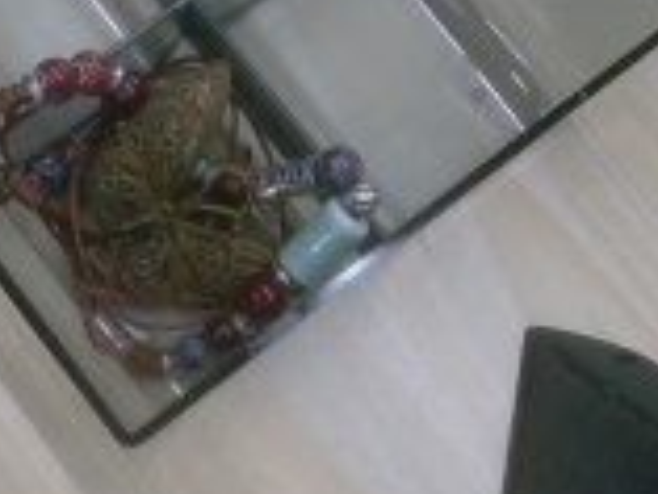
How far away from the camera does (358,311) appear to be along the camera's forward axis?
0.199 m

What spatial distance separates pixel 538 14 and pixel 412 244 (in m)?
0.059

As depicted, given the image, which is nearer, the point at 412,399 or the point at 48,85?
the point at 48,85

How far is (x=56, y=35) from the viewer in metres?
0.195

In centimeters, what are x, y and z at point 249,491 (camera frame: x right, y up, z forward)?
(-1.7, -5.1, 18.7)

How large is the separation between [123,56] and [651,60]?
4.73 inches

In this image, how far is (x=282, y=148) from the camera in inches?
7.81

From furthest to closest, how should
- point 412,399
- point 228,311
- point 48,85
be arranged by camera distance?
point 412,399 > point 228,311 > point 48,85

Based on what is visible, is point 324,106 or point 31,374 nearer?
point 31,374

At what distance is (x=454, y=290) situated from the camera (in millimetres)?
204

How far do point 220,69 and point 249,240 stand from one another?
33 millimetres

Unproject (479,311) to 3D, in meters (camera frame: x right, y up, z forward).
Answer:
(0.031, -0.014, 0.205)

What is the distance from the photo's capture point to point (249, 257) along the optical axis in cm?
17.8

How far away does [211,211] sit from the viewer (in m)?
0.179

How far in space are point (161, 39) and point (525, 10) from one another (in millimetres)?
83

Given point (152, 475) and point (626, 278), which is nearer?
point (152, 475)

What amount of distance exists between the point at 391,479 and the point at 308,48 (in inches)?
3.73

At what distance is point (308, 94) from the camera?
0.204m

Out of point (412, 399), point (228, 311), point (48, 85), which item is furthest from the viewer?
point (412, 399)

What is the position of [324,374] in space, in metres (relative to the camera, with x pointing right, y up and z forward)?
(-0.001, -0.027, 0.195)

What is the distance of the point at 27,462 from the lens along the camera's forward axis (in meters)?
0.179

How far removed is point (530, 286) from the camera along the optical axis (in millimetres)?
208
